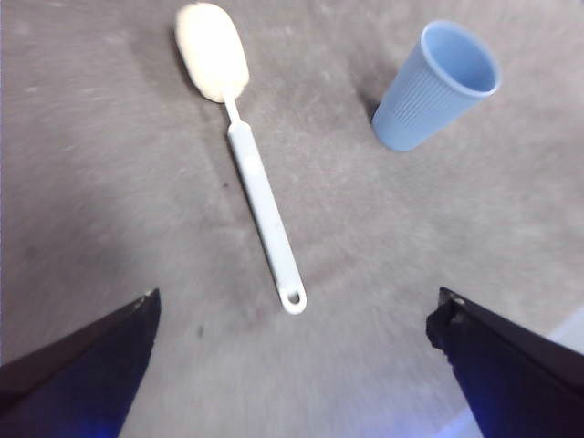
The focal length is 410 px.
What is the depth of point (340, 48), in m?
0.48
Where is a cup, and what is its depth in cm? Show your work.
Location: (424, 102)
Opposite edges: (399, 71), (465, 110)
Size in the image = √((465 − 399)² + (110 − 71)²) = 77 px
Physical size ≈ 6.8 cm
Distance from the camera = focal length × physical size / size in the image = 410 × 6.8 / 77 = 36.2 cm
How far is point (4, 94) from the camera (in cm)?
31.4
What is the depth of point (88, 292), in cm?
27.4
